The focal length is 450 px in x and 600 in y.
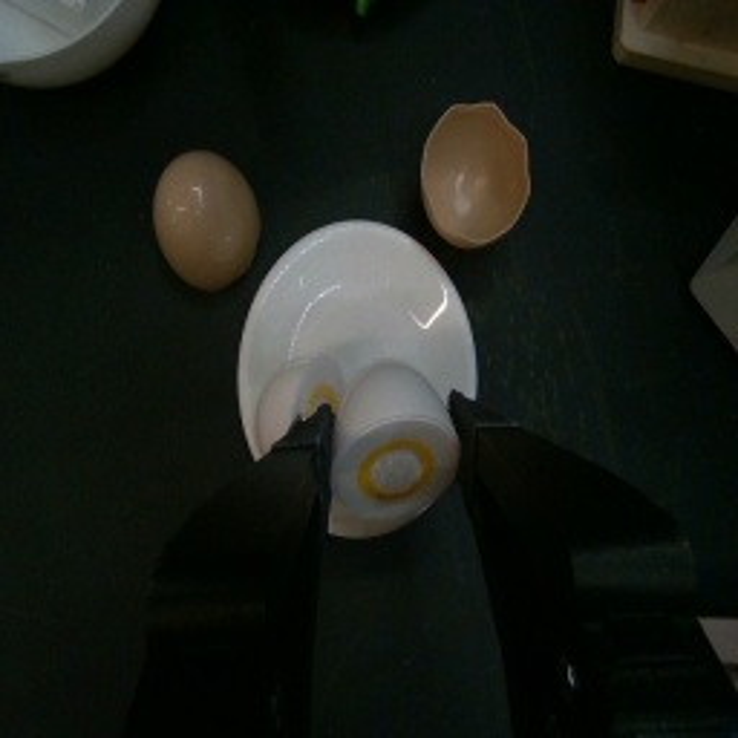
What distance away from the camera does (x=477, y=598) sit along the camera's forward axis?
8.00 inches

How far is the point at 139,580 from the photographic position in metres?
0.20

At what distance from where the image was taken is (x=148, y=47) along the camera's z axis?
8.91 inches

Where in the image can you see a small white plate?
(344, 315)
